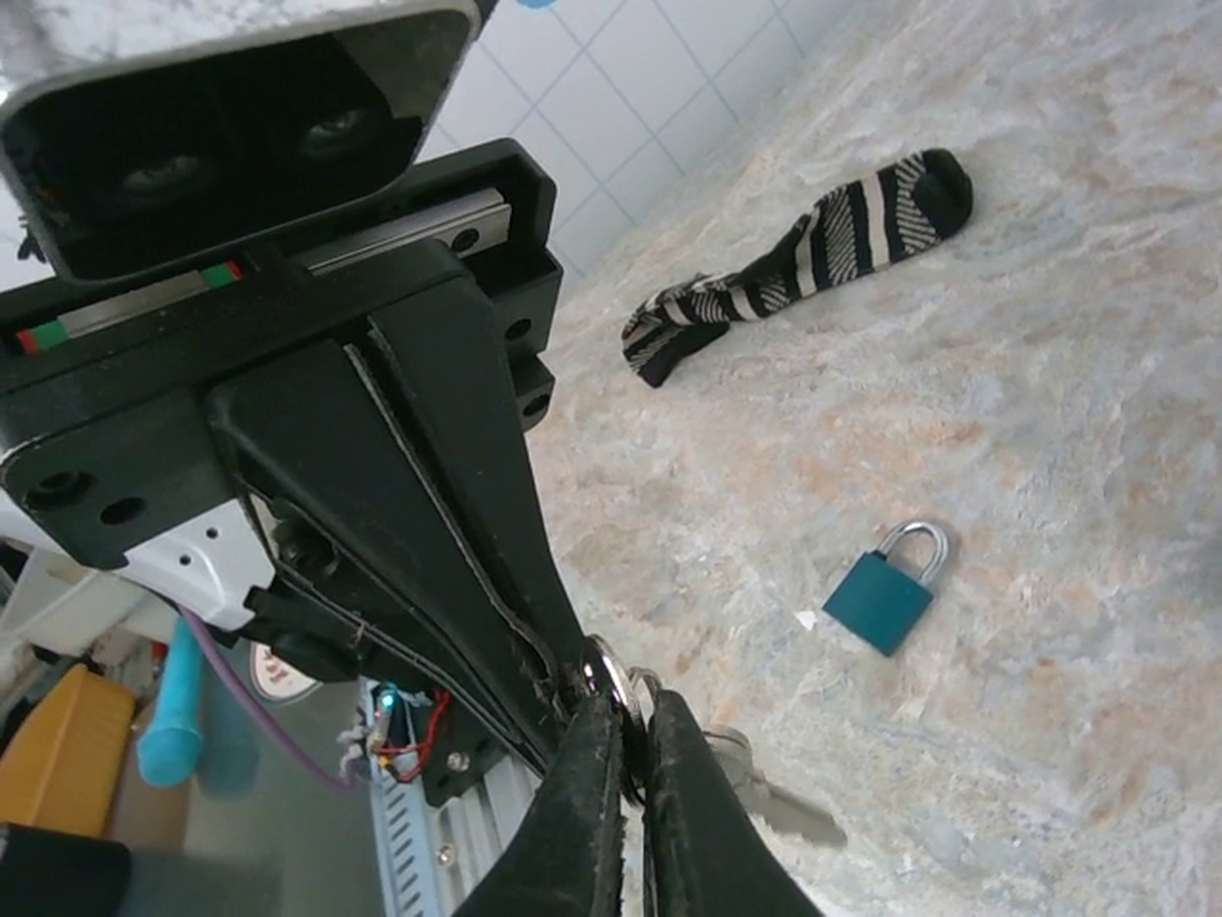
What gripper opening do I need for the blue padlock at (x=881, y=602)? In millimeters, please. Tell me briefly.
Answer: Approximately 34 millimeters.
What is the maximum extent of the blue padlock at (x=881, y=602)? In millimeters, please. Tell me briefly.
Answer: close to 63 millimeters
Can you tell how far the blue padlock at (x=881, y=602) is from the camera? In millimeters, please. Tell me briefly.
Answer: Somewhere near 329 millimeters.
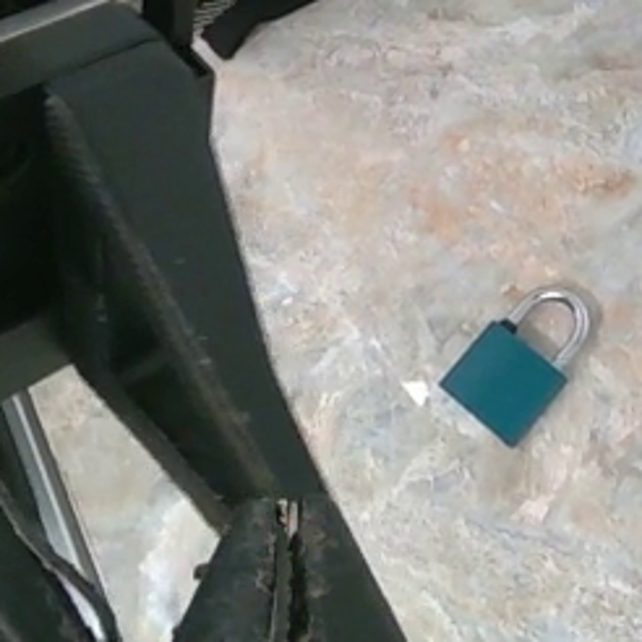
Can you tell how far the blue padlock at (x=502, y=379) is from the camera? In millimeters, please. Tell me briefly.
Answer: Somewhere near 392 millimeters.
